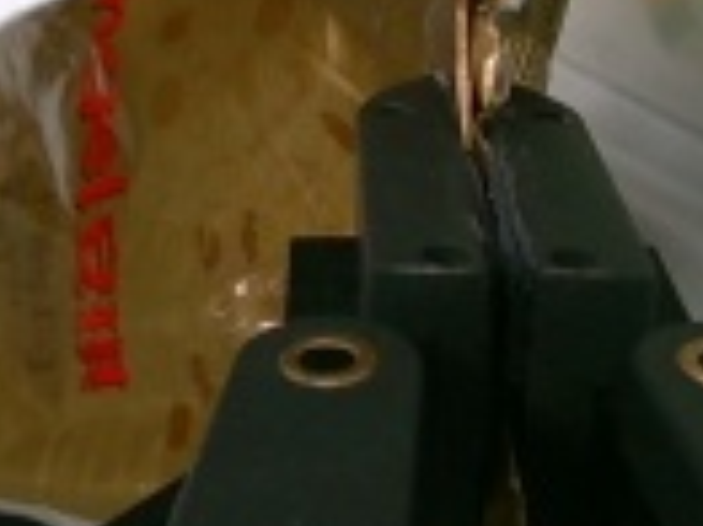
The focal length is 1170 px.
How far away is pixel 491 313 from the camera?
0.269 feet

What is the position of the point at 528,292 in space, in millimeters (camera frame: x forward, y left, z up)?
(81, -12, -2)

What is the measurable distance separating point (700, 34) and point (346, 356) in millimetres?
108

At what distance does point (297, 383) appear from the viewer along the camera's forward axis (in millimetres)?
72

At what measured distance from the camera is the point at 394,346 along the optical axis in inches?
2.95

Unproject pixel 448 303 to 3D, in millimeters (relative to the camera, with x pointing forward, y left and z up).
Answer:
(81, -7, -3)

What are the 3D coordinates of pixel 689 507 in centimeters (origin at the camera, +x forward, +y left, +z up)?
(6.6, -1.9, -1.3)

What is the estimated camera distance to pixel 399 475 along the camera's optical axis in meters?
0.064

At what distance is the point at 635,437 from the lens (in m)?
0.073

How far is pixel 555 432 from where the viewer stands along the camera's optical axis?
0.271 ft

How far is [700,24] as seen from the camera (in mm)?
161

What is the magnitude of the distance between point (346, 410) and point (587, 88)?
0.151 m

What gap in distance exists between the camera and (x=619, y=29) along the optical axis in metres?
0.181

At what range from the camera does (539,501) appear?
85 mm
